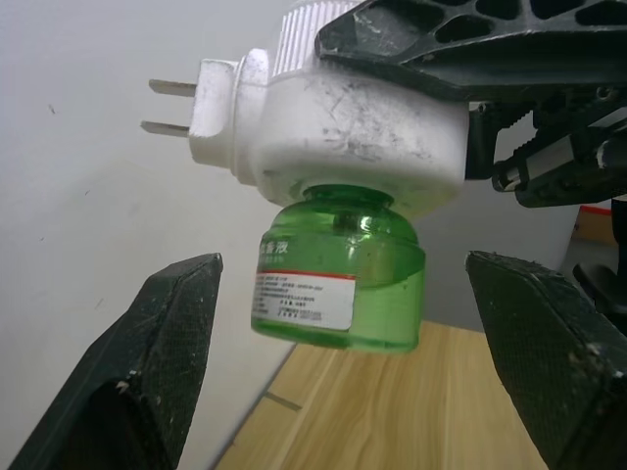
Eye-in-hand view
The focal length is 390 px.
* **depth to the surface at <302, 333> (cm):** 8.4
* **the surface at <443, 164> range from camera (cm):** 7.9
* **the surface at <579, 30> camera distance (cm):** 6.5
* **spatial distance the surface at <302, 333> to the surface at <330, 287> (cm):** 1.2
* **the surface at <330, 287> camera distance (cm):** 8.2
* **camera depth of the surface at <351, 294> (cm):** 8.2
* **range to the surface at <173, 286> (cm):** 7.5
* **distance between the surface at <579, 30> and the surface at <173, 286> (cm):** 8.7
